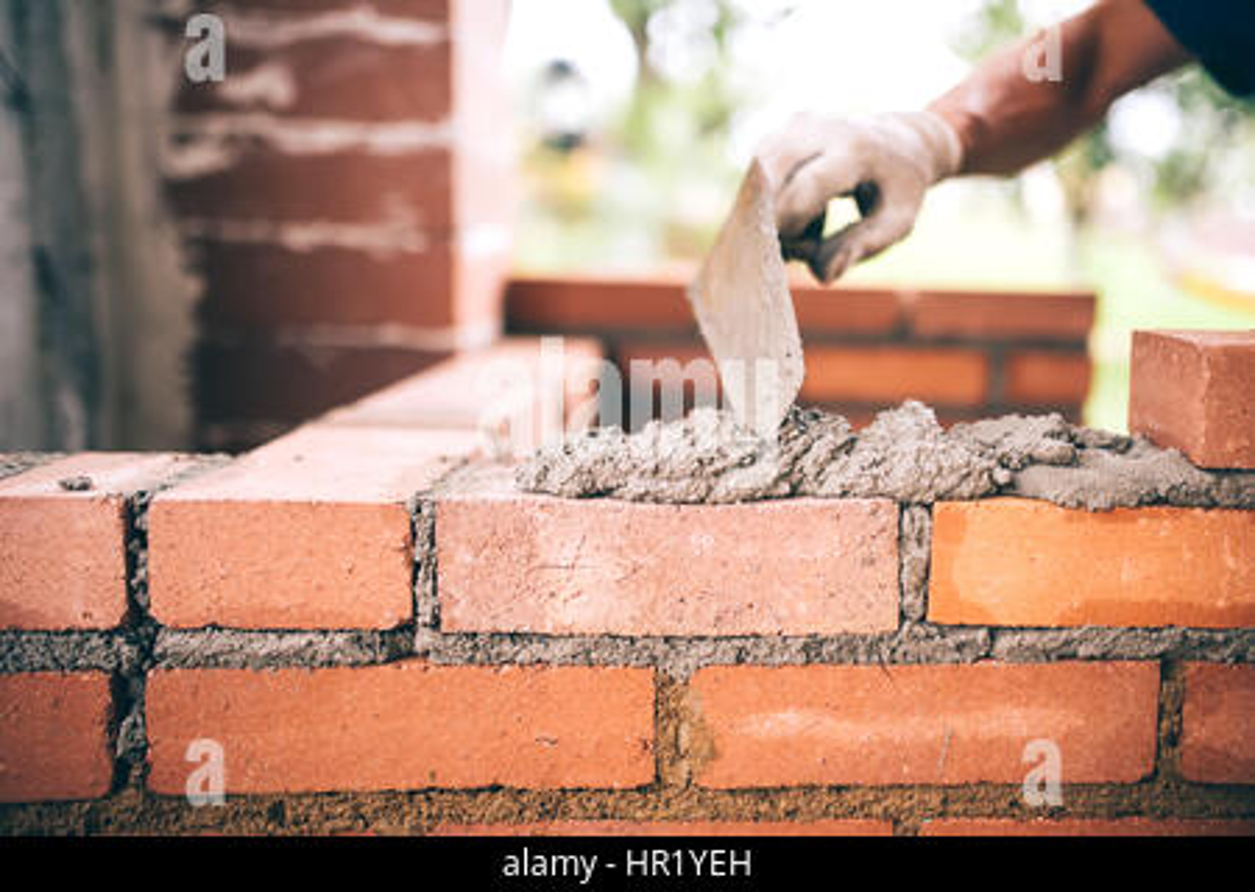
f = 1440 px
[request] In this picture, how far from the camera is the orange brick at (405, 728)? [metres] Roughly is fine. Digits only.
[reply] 0.71
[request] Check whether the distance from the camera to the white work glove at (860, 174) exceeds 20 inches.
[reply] Yes.
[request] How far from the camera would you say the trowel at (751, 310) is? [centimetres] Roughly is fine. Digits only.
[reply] 76
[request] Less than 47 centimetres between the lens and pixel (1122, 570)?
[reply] No.
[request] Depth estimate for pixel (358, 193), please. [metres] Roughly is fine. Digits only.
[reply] 1.26
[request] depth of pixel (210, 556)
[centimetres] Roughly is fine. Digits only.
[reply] 70
